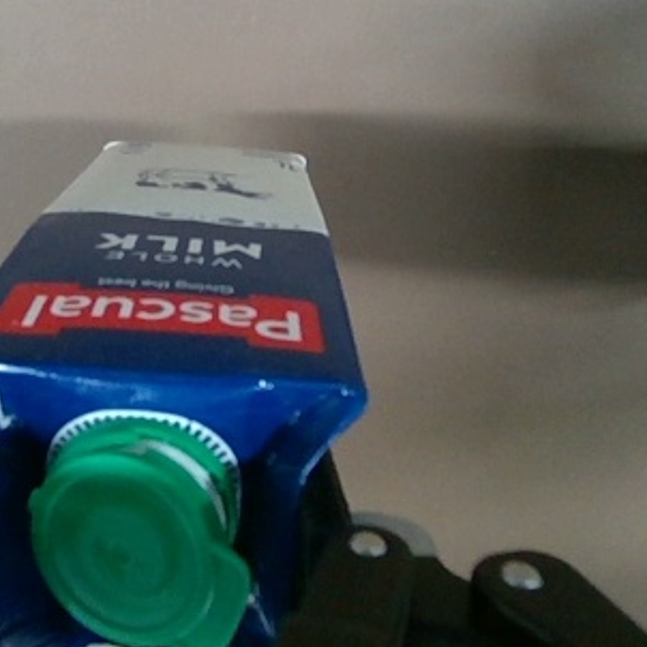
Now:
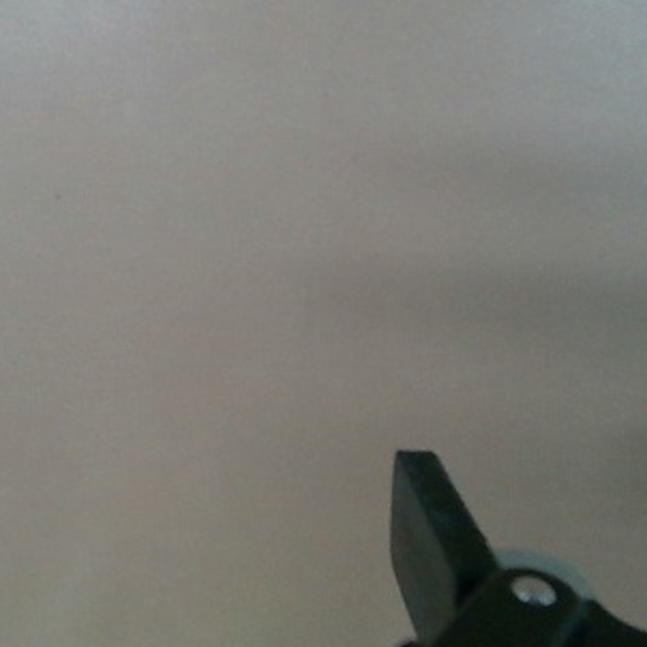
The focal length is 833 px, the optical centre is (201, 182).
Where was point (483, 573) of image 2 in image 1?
on the gripper
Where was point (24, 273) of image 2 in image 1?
out of view
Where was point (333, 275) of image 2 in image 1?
out of view
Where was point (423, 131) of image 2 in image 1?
[22, 6]
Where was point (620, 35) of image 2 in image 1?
out of view
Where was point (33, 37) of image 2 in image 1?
out of view
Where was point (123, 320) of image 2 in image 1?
out of view
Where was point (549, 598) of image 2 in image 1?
on the gripper
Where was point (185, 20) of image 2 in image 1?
out of view
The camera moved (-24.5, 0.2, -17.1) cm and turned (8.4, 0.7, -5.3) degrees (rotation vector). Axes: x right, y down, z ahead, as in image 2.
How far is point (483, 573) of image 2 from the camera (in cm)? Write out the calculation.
In image 1: it moves with the camera, so can't triangulate
Estimated depth ~ 11.4 cm
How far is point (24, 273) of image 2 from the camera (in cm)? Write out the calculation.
In image 1: out of view, so can't triangulate
Estimated depth ~ 62.6 cm
